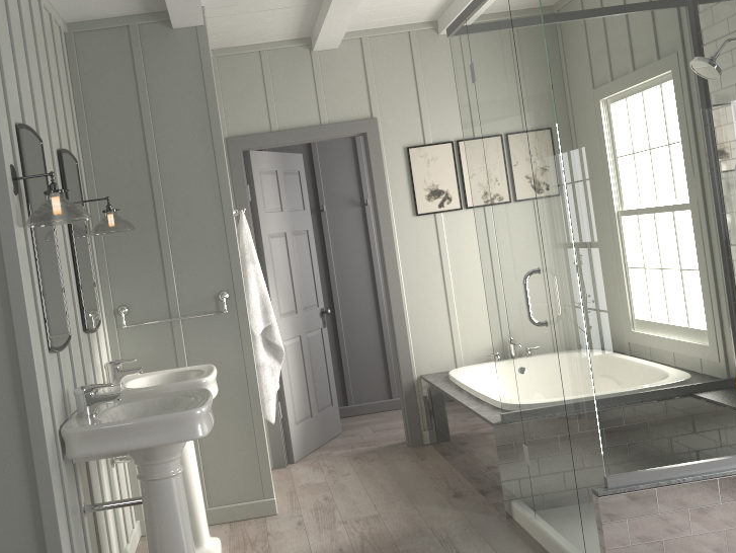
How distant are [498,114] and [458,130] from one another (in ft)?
7.56

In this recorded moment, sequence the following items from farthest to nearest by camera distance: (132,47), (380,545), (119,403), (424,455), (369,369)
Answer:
1. (369,369)
2. (424,455)
3. (132,47)
4. (380,545)
5. (119,403)

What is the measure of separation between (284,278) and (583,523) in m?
3.12

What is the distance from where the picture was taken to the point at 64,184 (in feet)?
13.0

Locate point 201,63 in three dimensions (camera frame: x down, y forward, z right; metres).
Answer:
(-1.15, 4.75, -0.89)

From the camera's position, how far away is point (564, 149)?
10.3 feet

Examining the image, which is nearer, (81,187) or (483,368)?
(81,187)

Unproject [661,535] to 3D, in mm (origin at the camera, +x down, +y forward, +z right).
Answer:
(882, 3174, 995)

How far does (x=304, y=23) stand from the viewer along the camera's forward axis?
548 cm

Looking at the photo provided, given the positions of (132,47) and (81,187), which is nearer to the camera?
(81,187)

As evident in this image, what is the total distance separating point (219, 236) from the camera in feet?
15.7

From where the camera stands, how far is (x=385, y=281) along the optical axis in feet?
19.7

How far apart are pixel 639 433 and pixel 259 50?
3685 mm

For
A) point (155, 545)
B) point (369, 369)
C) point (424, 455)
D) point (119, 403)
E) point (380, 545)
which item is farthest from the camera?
point (369, 369)

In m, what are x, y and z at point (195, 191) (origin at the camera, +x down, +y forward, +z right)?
(-0.46, 4.77, -0.93)

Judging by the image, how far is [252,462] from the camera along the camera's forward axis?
486cm

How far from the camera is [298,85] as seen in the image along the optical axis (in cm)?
586

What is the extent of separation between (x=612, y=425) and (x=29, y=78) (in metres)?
2.62

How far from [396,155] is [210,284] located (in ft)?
5.84

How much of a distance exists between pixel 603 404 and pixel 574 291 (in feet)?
1.32

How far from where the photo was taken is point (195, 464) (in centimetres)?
426

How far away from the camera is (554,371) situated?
3.55m

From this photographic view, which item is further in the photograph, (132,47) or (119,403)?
(132,47)
